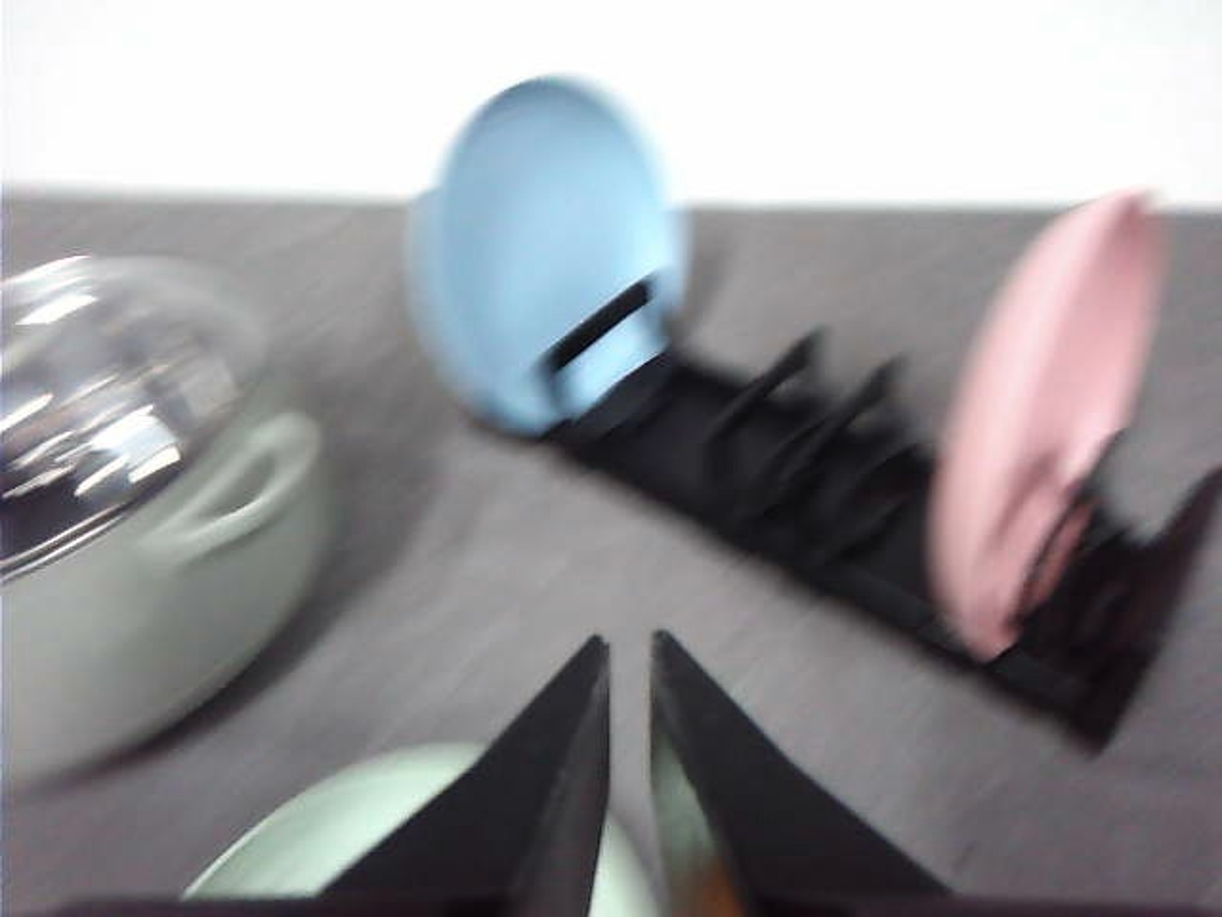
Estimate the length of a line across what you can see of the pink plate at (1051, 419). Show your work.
Physical size ≈ 18.2 cm
Edge pixels: (941, 601), (1143, 198)
Apparent size = √((1143 - 941)² + (601 - 198)²) = 451 px
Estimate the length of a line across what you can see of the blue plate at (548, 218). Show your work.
Physical size ≈ 17.5 cm
Edge pixels: (455, 149), (633, 369)
Apparent size = √((633 - 455)² + (369 - 149)²) = 283 px
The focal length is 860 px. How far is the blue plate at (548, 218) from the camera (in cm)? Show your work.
Depth = focal length × physical size / apparent size = 860 × 17.5 / 283 = 53.2 cm
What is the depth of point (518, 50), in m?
0.719
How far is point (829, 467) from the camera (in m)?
0.499
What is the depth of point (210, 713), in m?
0.428
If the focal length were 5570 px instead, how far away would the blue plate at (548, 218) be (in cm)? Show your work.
Depth = focal length × physical size / apparent size = 5570 × 17.5 / 283 = 344.4 cm
